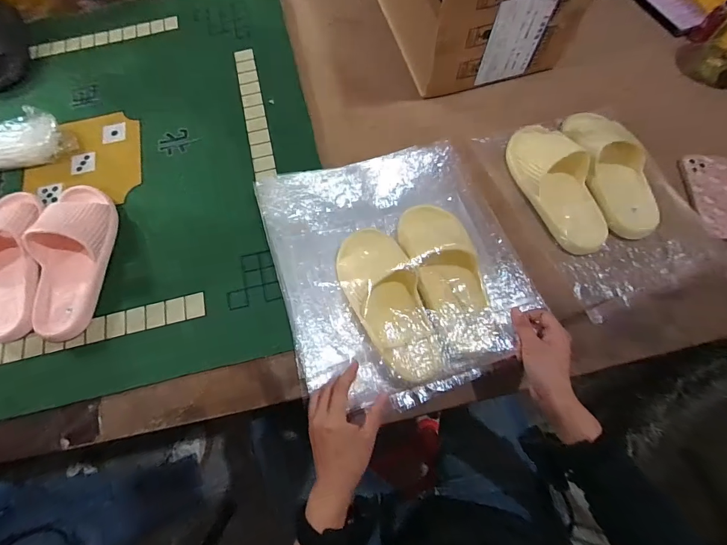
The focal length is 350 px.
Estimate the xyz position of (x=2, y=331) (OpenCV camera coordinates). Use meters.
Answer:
(-0.537, 0.088, 0.527)

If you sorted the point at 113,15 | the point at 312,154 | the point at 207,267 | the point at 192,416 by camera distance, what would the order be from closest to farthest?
the point at 192,416, the point at 207,267, the point at 312,154, the point at 113,15

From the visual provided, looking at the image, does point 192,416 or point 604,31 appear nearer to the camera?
point 192,416

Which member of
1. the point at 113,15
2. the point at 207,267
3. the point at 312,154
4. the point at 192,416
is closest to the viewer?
the point at 192,416

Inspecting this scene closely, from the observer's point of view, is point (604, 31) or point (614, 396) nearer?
point (614, 396)

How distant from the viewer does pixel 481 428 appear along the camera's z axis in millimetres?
598

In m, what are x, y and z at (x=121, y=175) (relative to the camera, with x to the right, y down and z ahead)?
(-0.441, -0.177, 0.647)

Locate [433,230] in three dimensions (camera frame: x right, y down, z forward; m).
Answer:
(0.106, -0.065, 0.540)

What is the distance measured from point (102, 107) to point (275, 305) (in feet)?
1.839

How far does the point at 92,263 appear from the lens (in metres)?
0.563

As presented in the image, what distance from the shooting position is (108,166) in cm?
65.5

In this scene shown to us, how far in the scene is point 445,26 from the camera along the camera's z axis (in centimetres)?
55.1

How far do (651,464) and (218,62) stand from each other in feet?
3.784

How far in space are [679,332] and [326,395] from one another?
20.47 inches

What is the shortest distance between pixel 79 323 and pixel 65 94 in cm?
49.1

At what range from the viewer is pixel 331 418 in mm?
404

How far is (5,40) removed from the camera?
2.342 feet

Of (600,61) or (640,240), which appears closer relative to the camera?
(640,240)

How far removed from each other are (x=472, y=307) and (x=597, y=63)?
0.795 metres

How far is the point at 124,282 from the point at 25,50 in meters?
0.581

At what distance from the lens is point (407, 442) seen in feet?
2.387

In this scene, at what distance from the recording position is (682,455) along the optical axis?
2.091ft

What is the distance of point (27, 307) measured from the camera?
0.534 meters
